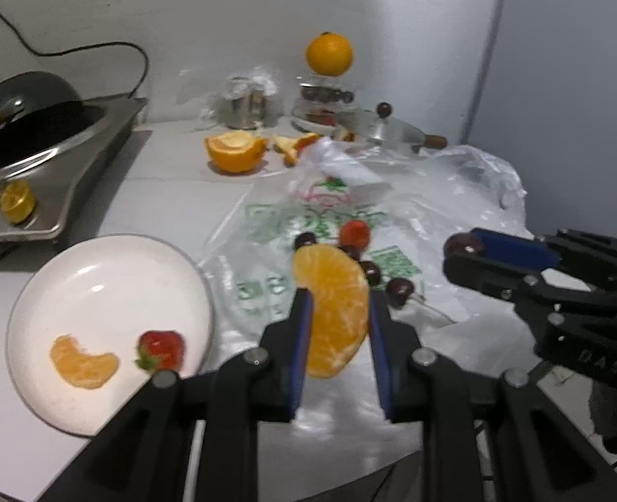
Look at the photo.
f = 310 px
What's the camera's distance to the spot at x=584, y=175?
374 mm
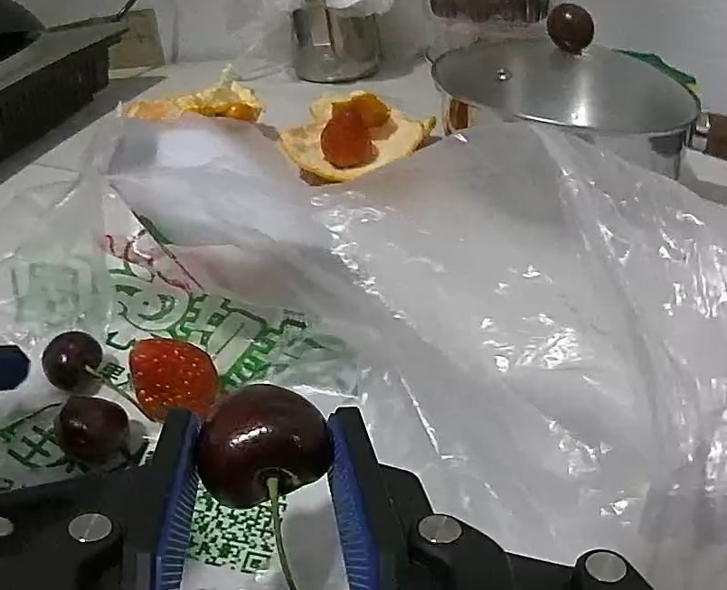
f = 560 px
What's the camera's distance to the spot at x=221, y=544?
165 mm
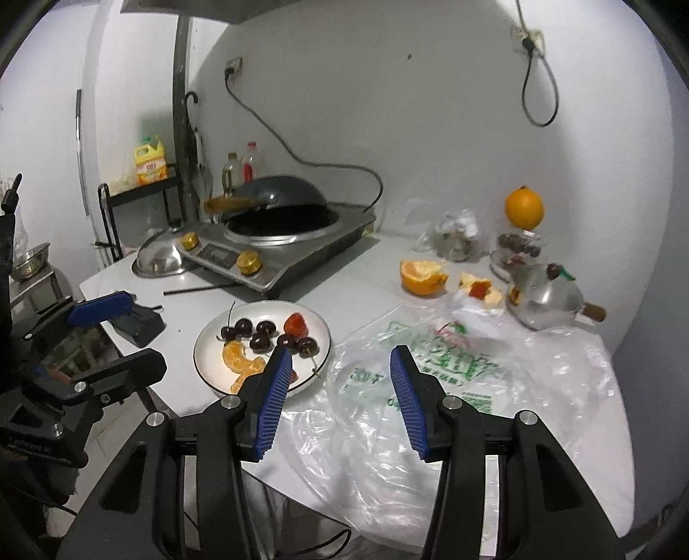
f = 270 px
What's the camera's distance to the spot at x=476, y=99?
491 mm
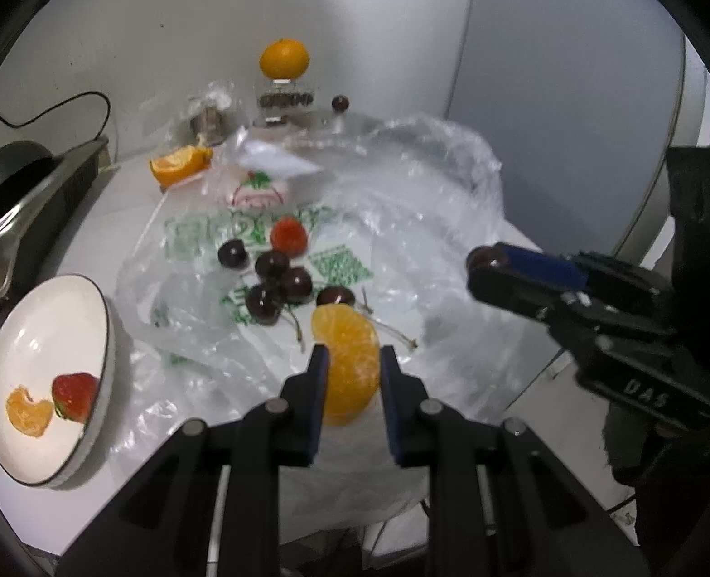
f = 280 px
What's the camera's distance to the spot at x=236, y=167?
208 mm
